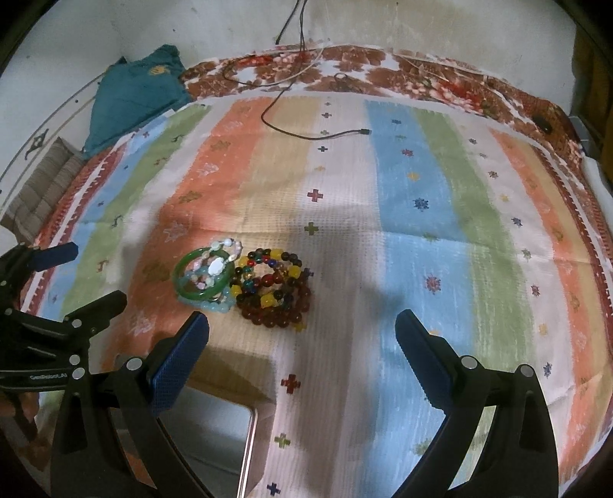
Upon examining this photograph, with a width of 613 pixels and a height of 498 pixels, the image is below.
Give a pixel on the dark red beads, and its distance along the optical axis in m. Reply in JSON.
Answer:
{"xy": [267, 318], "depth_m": 0.227}

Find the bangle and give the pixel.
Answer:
[179, 279]

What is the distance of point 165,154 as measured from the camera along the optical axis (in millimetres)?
403

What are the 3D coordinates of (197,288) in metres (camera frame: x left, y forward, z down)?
(0.125, 0.249, 0.043)

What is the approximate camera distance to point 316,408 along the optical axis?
0.581 ft

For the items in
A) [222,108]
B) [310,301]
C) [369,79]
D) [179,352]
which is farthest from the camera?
[369,79]

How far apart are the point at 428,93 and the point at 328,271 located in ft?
2.042

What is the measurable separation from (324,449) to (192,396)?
0.123 metres

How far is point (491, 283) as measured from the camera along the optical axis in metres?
0.221

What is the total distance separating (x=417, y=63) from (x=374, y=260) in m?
0.741

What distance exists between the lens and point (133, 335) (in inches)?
8.34

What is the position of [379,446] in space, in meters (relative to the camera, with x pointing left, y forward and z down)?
(-0.066, 0.149, 0.176)

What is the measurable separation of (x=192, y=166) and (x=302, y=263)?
0.280m

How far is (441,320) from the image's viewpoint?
20.9cm

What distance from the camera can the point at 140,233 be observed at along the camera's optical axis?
0.293 m

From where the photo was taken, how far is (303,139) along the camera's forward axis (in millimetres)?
379

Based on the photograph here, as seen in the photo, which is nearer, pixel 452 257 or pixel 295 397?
pixel 295 397

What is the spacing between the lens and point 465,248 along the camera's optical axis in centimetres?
24.6

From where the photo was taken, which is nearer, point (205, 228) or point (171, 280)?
point (171, 280)
